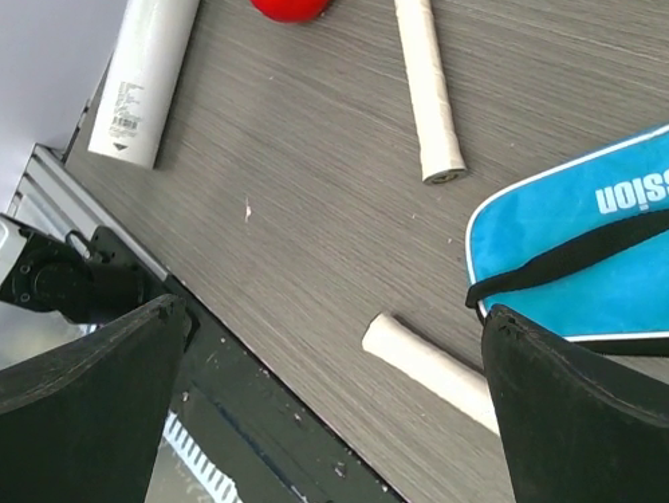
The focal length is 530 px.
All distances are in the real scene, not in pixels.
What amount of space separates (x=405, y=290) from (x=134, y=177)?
1.169ft

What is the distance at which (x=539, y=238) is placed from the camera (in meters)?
0.32

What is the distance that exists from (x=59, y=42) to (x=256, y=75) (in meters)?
0.34

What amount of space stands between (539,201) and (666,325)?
0.10m

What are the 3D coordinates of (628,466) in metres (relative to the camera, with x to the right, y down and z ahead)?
(0.042, 0.031, 0.074)

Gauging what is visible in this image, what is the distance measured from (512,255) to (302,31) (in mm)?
286

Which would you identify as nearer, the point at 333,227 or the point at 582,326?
the point at 582,326

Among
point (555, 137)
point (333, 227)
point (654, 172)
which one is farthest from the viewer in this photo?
point (333, 227)

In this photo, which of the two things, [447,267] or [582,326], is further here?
[447,267]

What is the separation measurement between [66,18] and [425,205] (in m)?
0.55

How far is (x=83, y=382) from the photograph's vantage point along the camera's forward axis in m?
0.09

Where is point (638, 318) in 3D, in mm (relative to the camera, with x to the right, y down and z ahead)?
(170, 38, 290)

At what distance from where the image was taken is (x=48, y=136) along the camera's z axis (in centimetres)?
72.0

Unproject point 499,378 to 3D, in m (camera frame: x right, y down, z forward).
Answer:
(0.042, 0.033, 0.134)

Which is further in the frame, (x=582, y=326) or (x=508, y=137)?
(x=508, y=137)

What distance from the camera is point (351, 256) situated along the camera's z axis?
418 millimetres

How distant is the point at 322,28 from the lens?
1.515 feet

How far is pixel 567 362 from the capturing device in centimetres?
9.9

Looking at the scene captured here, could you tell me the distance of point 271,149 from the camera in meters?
0.48

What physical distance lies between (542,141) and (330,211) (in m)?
0.17

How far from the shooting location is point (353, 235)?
1.376 feet

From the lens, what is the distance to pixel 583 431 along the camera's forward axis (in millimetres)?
88

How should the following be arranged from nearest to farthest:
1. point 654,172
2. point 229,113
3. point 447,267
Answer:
point 654,172 → point 447,267 → point 229,113
